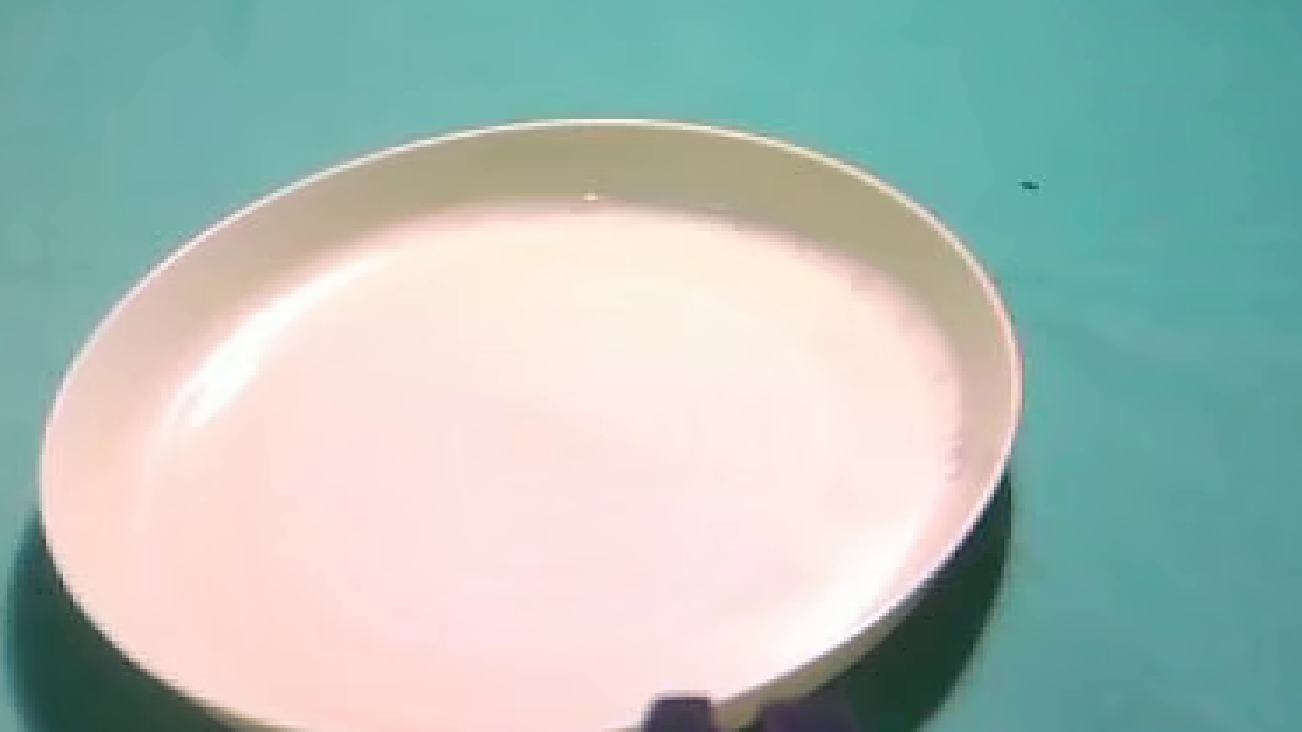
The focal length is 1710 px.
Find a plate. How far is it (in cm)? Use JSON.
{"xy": [526, 443], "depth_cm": 35.1}
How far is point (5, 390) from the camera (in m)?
0.37
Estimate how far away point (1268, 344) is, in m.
0.37
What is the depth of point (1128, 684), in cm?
29.8
